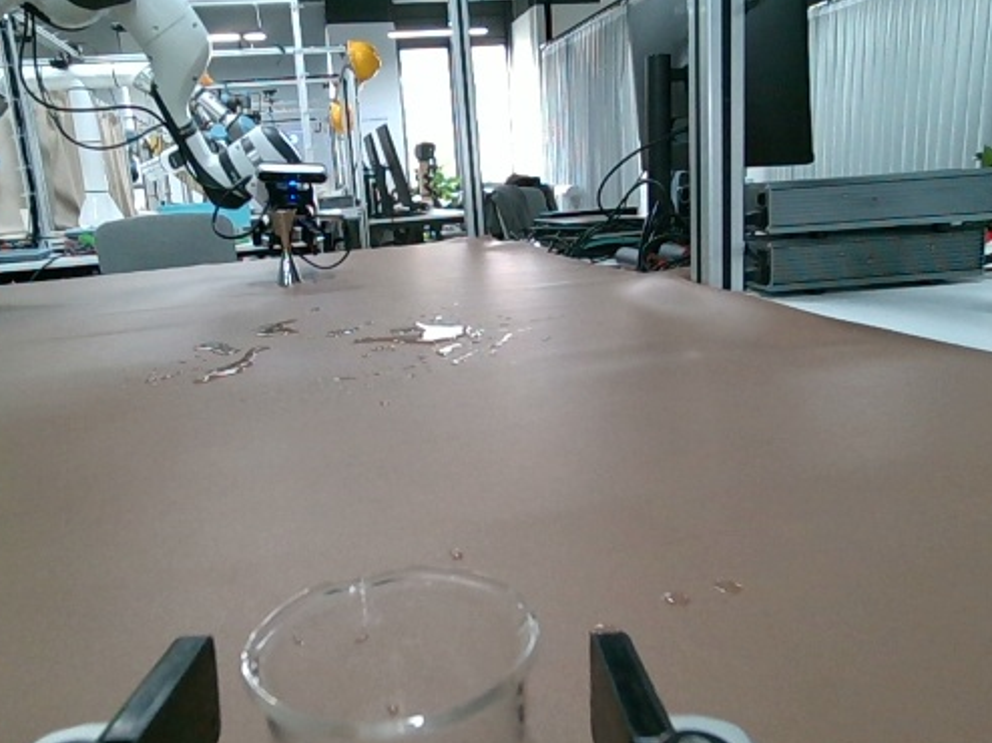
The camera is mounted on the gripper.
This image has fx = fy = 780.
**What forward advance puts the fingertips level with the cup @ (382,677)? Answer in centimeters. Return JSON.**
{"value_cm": 4.2}

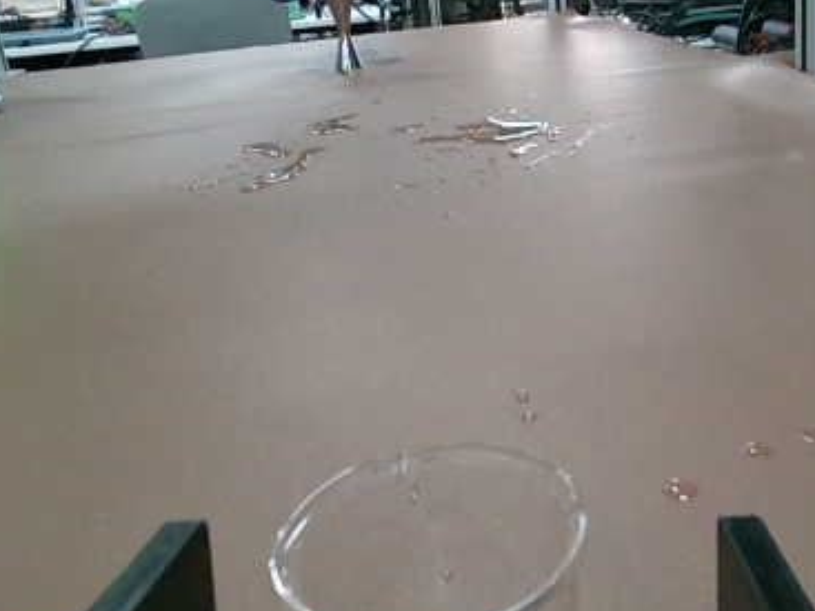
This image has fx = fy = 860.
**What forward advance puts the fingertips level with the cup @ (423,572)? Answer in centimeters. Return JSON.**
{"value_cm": 4.7}

